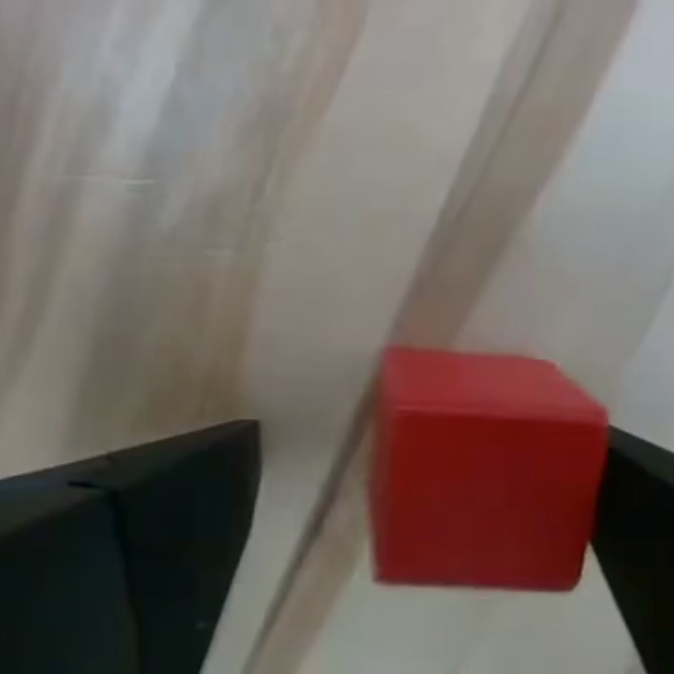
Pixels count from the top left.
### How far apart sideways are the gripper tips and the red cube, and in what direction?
0.009 m to the right

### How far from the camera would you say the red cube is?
0.092 m

